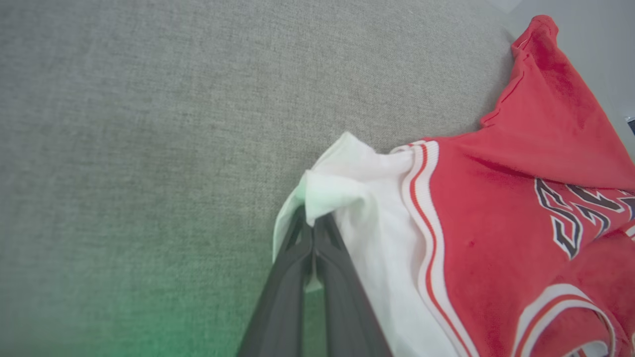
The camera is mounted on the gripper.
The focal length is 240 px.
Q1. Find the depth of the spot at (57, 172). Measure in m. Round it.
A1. 0.08 m

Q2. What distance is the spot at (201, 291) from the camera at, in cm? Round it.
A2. 10 cm

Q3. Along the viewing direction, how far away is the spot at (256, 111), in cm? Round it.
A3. 12 cm

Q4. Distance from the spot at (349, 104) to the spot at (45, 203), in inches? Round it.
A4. 5 in

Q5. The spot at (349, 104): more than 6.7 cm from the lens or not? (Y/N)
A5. Y

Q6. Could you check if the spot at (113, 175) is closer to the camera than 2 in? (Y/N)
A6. N

